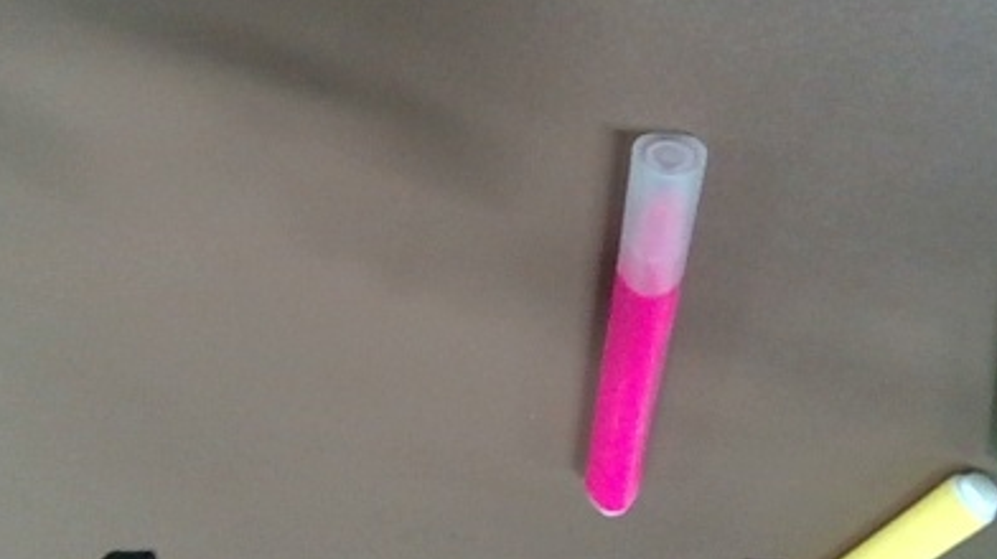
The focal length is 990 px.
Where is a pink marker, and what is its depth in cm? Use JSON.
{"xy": [670, 161], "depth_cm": 20.3}
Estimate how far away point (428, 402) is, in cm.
27.1
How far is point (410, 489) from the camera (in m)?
0.302
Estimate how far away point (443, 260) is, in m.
0.232
